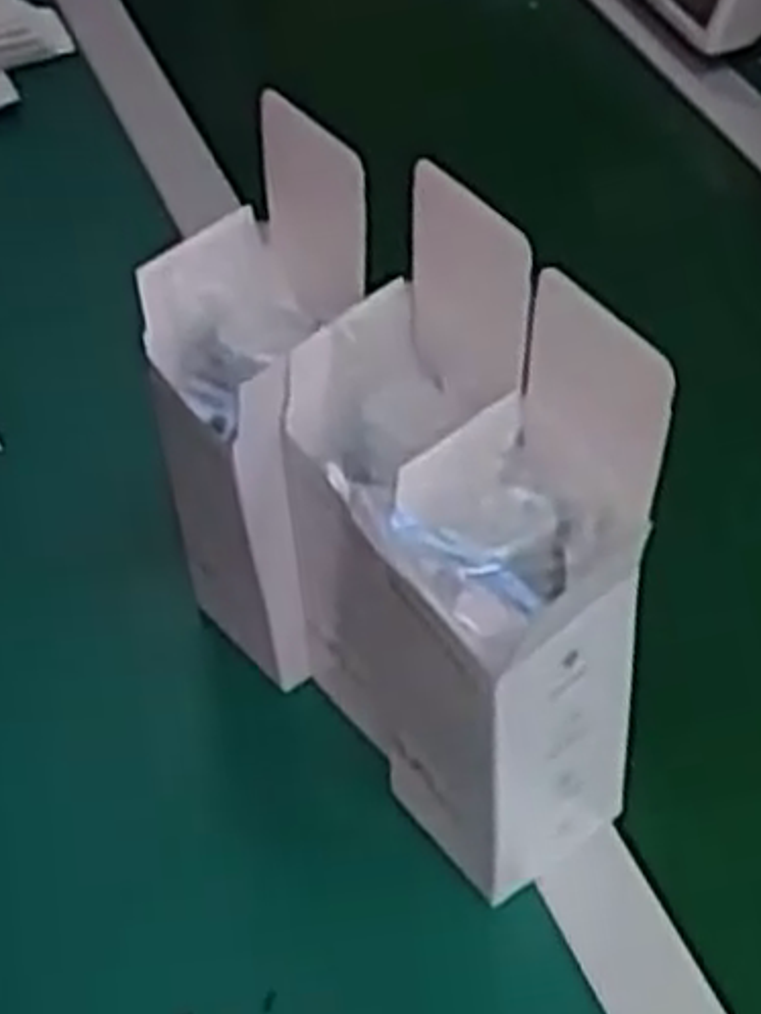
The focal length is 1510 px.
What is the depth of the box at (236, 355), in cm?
63.4
